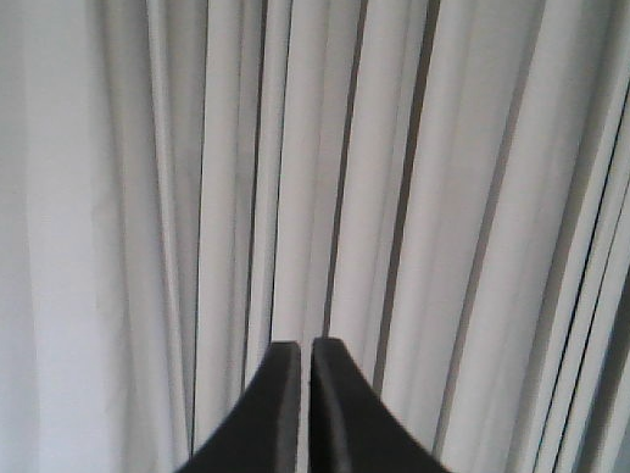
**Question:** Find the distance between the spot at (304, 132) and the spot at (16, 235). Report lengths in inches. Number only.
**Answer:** 19

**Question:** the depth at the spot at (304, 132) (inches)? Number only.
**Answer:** 38

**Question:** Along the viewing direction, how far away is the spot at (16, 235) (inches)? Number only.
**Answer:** 38

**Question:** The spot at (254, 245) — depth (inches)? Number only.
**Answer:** 41

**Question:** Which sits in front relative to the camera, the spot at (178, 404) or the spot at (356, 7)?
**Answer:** spot at (356, 7)

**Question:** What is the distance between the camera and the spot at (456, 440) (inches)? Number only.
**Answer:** 46

